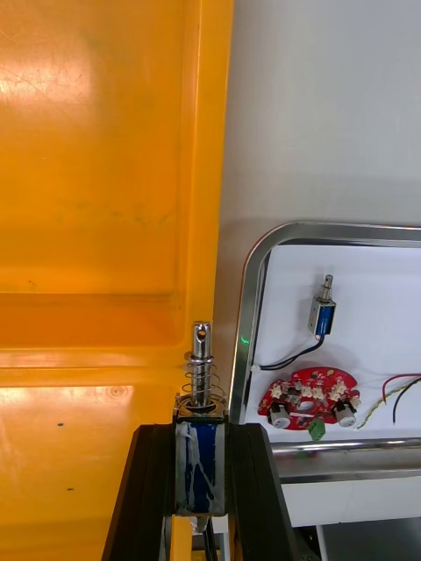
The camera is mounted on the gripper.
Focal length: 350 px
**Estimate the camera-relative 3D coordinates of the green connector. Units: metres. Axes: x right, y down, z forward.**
(0.112, 0.153, 0.330)

